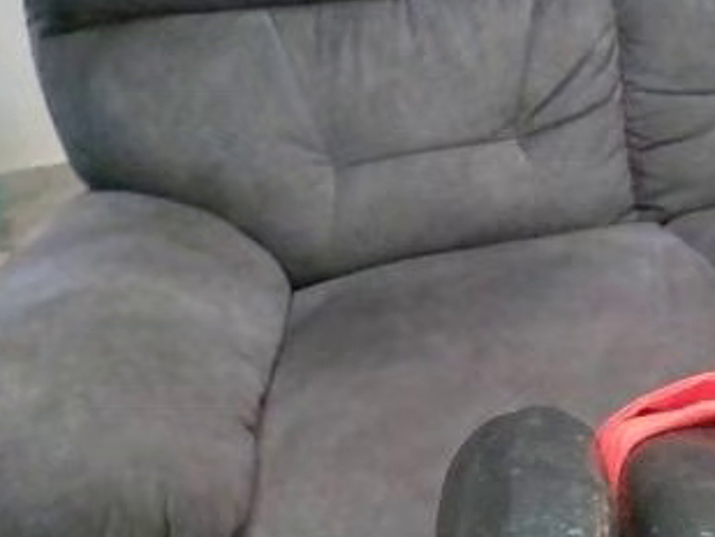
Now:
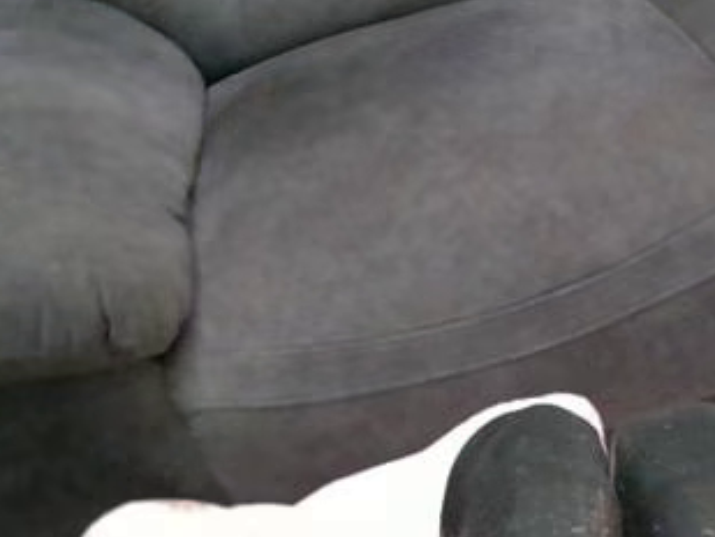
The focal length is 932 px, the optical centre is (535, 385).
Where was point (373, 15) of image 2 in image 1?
[452, 243]
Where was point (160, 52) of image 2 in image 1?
[257, 263]
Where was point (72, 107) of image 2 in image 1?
[171, 316]
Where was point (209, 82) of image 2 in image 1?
[295, 289]
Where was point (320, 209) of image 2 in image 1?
[379, 432]
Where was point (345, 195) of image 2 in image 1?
[404, 421]
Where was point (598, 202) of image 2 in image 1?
hidden
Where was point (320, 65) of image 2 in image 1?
[397, 288]
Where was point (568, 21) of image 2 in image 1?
[628, 273]
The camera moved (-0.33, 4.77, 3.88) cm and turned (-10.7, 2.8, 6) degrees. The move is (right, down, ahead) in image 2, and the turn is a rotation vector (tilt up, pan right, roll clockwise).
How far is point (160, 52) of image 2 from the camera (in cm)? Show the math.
Match in image 1: (257, 263)
Lens distortion: small
Corrected for the turn = (257, 263) rotated by (10.7, -2.8, -6) degrees = (173, 111)
Shift in y = 111 − 52 = 59 px
Pixels from centre = 111 − 385 = -274 px
Depth = (focal length × move down − pixels from centre × move ahead) / shift = (932 × 4.77 − (-274) × 3.88) / 59 = (4445.64 − (-1063.12)) / 59 = 5508.76 / 59 = 93.4 cm
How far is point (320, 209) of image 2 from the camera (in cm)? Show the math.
Match in image 1: (379, 432)
Lens distortion: small
Corrected for the turn = (379, 432) rotated by (10.7, -2.8, -6) degrees = (327, 276)
Shift in y = 276 − 209 = 67 px
Pixels from centre = 276 − 385 = -109 px
Depth = (focal length × move down − pixels from centre × move ahead) / shift = (932 × 4.77 − (-109) × 3.88) / 67 = (4445.64 − (-422.92)) / 67 = 4868.56 / 67 = 72.7 cm
